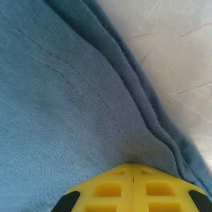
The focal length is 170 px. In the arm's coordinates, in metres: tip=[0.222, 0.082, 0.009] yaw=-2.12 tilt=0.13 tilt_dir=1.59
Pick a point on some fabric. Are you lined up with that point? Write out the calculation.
Fabric: pixel (57, 111)
Where the gripper would land: (133, 171)
Gap right in the image ≈ -0.031 m
Gap up in the image ≈ 0.040 m
Image right, in the arm's axes = (cos(yaw), sin(yaw)) = (cos(-2.12), sin(-2.12)) = (-0.522, -0.853)
Image up, in the arm's axes = (-sin(yaw), cos(yaw)) = (0.853, -0.522)
Move = gap right × image right + gap up × image up = -0.031 × (-0.522, -0.853) + 0.040 × (0.853, -0.522) = (0.050, 0.006) m
Goal = tip + move = (0.222, 0.082) + (0.050, 0.006) = (0.272, 0.088) m
Length of the move = √(0.050² + 0.006²) = 0.050 m
Lined up (within 0.02 m)? 0.050 ≥ 0.02, so no
